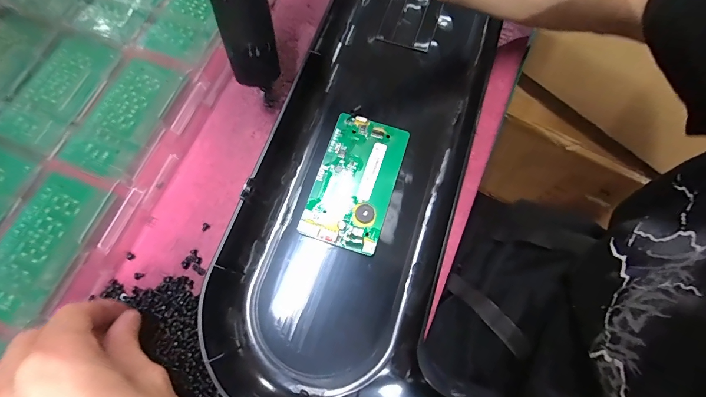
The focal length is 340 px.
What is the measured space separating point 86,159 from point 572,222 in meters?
0.53

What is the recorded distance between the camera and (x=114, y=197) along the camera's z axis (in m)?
0.26

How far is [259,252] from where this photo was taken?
0.838 ft

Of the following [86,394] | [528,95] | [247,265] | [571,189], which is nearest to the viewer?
[86,394]

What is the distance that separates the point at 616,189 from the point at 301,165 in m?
0.58

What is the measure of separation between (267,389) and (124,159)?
204 mm

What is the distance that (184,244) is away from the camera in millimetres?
260

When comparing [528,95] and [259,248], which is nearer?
[259,248]

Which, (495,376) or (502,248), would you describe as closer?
(495,376)

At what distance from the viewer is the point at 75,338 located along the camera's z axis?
0.501 ft

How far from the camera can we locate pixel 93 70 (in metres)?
0.29

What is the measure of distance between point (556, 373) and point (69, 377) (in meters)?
0.35

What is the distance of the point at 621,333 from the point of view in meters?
0.25

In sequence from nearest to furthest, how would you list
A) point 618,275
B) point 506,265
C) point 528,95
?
point 618,275, point 506,265, point 528,95

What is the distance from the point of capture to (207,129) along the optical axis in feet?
0.94

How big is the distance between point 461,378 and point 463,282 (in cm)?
11.4

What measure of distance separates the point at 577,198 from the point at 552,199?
1.98 inches

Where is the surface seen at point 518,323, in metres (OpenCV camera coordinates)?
(0.183, 0.139, 0.377)

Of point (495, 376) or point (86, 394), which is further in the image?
point (495, 376)

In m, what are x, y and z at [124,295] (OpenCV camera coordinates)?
(-0.164, 0.070, 0.245)

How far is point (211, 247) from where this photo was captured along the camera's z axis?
0.26 m

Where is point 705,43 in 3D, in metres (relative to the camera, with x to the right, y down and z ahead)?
(0.228, -0.100, 0.220)

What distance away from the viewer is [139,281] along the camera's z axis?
9.84 inches
